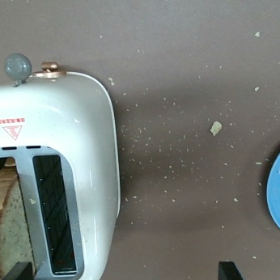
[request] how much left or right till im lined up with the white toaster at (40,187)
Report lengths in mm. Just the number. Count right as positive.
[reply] -91
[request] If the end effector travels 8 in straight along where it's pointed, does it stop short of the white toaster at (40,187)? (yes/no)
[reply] No
